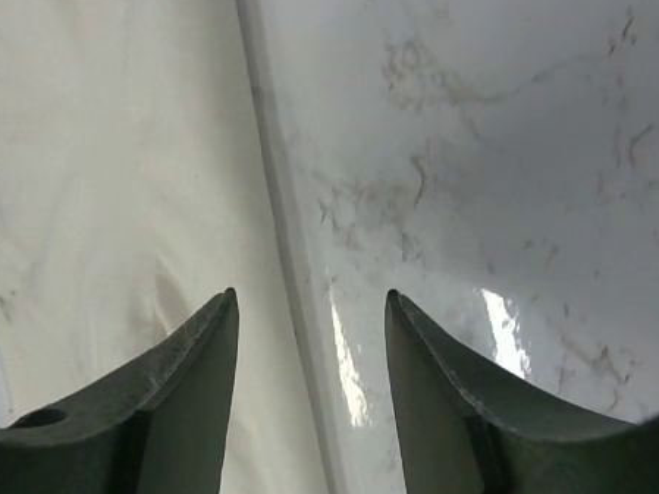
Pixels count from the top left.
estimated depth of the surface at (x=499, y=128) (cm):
14.2
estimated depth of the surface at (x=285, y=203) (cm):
18.8
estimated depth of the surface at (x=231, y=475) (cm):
25.3
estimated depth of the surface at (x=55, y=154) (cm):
25.8
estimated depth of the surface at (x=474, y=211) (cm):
15.3
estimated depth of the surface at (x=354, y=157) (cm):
16.9
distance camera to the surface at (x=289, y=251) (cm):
19.4
